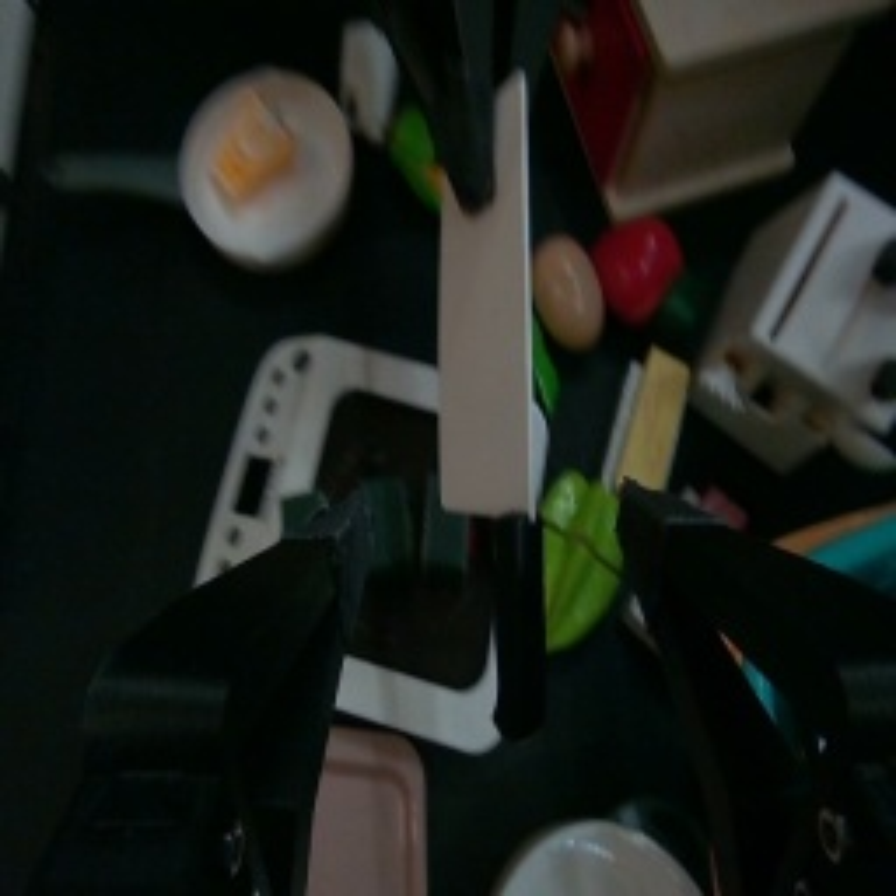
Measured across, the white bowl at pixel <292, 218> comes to 12 centimeters.
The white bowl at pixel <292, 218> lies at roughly 38 centimeters from the camera.
